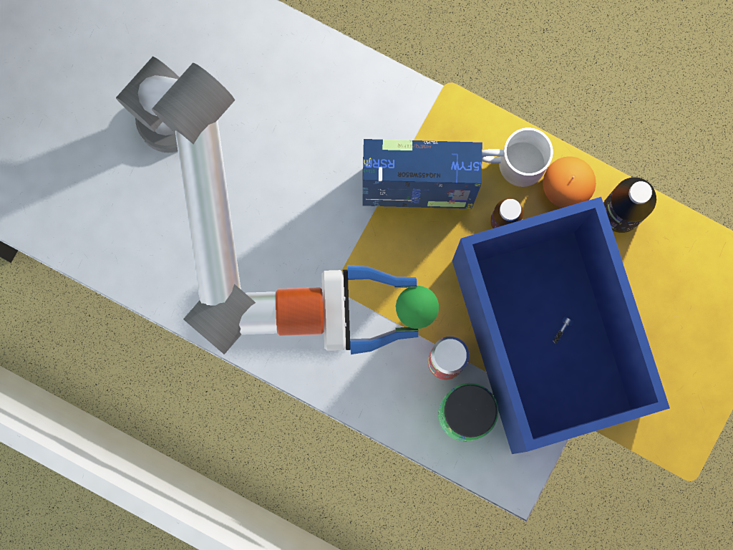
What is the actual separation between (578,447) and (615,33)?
2.880 ft

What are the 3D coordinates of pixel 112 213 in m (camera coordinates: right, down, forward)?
(-0.381, -0.093, 2.326)

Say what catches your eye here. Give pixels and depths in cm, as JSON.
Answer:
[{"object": "can", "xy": [448, 357], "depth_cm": 216.3}, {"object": "bottle", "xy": [630, 204], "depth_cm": 218.3}]

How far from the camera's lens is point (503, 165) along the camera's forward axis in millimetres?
2287

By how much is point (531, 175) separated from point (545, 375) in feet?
0.979

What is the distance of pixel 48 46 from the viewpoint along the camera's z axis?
2.359m

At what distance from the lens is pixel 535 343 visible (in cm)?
229.7

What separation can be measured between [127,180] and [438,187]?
490 mm

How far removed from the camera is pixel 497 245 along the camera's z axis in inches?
86.58

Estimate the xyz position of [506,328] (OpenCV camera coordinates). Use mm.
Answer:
(208, 79, 2300)

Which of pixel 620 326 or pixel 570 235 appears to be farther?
pixel 570 235

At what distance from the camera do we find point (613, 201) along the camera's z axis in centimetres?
220.9

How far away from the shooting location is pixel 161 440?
3.169 meters

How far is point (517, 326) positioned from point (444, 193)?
24.2 centimetres

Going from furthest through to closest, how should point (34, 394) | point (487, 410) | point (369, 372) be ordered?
point (34, 394)
point (369, 372)
point (487, 410)

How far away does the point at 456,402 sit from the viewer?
2.155 m

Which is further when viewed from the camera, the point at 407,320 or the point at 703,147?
the point at 703,147

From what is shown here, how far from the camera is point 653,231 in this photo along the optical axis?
2322 millimetres
